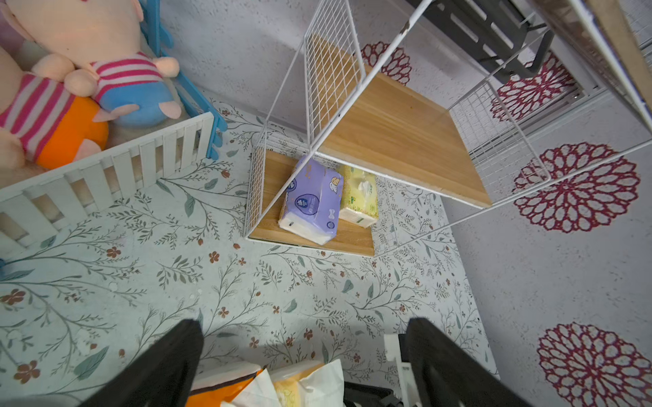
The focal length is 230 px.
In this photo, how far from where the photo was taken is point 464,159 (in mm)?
356

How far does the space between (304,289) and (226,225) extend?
17.3 centimetres

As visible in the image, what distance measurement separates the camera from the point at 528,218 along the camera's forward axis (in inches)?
24.47

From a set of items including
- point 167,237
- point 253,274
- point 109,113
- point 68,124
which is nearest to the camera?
point 68,124

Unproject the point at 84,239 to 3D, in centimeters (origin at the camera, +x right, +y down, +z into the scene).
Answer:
(-29.2, 4.7, 29.4)

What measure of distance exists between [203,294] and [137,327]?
0.079 metres

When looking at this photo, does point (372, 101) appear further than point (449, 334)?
No

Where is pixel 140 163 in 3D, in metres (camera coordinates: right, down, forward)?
(-0.230, -0.048, 0.309)

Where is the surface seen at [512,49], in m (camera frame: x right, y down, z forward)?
(0.342, -0.241, 0.383)

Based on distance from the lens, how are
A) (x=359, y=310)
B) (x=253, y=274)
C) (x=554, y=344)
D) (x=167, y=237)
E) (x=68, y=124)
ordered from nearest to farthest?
(x=68, y=124) < (x=167, y=237) < (x=253, y=274) < (x=359, y=310) < (x=554, y=344)

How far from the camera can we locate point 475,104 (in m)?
0.605

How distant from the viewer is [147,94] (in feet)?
0.976

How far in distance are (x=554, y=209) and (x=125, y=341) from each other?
911mm

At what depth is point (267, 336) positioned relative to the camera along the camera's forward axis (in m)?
0.350

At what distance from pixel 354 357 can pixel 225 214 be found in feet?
1.076

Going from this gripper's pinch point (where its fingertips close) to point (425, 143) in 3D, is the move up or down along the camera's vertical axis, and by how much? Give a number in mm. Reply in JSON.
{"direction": "up", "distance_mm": 127}

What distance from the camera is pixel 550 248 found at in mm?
571

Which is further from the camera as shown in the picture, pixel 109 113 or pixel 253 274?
pixel 253 274

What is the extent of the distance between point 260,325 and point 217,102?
43.2 cm

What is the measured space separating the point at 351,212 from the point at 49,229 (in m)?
0.446

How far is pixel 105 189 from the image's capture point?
0.292 meters

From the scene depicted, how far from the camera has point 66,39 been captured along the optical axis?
0.804ft

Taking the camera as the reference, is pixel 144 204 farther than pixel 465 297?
No

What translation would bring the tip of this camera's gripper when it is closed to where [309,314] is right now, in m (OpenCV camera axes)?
(-0.001, 0.134, 0.300)

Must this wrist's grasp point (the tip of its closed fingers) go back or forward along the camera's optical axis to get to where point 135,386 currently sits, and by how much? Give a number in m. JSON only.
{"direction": "back", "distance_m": 0.033}

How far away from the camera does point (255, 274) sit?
38.1 cm

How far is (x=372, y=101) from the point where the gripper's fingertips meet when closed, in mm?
279
